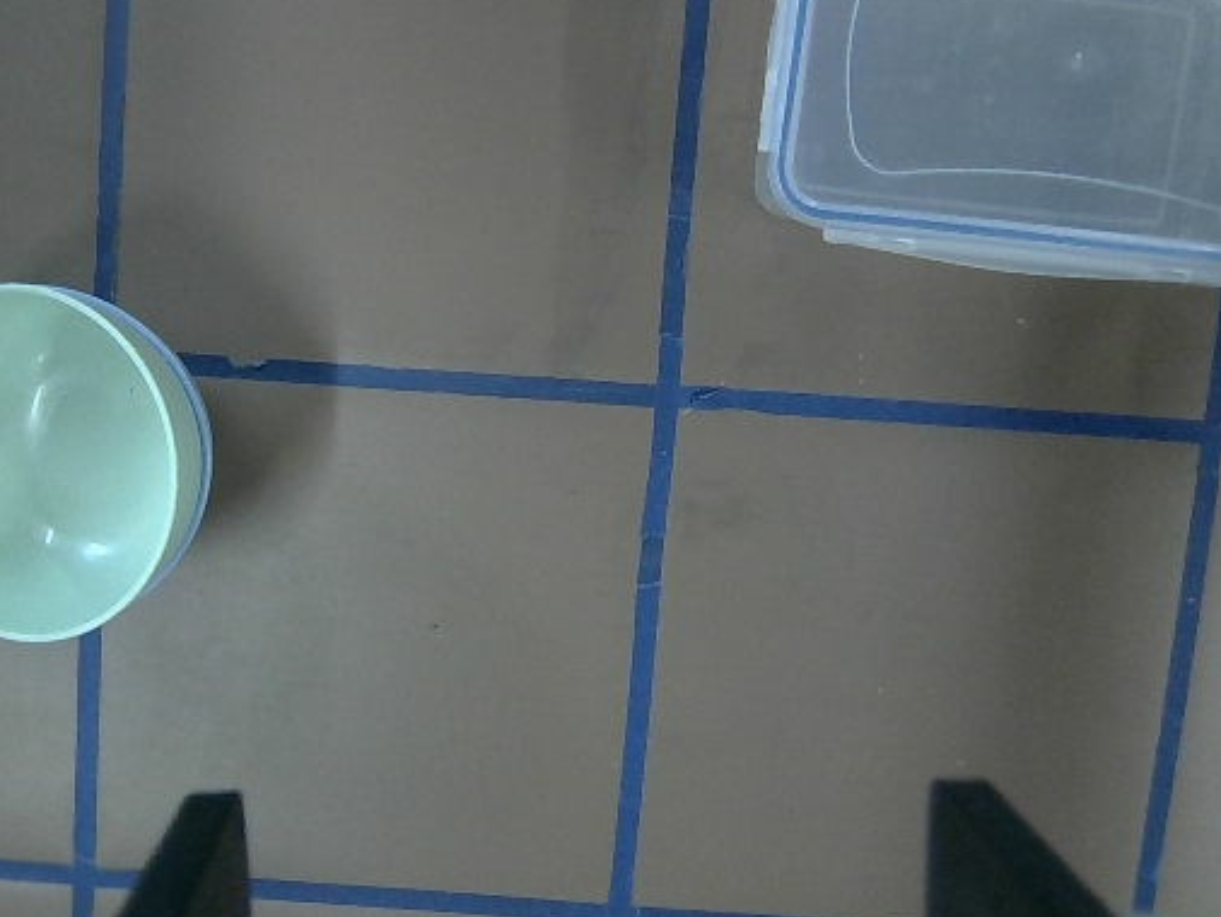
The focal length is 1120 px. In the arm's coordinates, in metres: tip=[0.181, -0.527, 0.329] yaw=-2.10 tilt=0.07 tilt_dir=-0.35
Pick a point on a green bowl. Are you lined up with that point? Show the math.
Green bowl: at (25, 462)
Going straight down, the gripper lands at: (537, 509)
Gap right in the picture ≈ -0.220 m
Gap up in the picture ≈ 0.026 m
Picture right, in the arm's axes = (cos(yaw), sin(yaw)) = (cos(-2.10), sin(-2.10)) = (-0.505, -0.863)
Picture up, in the arm's axes = (-sin(yaw), cos(yaw)) = (0.863, -0.505)
Move = gap right × picture right + gap up × picture up = -0.220 × (-0.505, -0.863) + 0.026 × (0.863, -0.505) = (0.134, 0.177) m
New position = tip + move = (0.181, -0.527) + (0.134, 0.177) = (0.315, -0.350) m
Distance to move = √(0.134² + 0.177²) = 0.222 m
Lined up (within 0.02 m)? 0.222 ≥ 0.02, so no
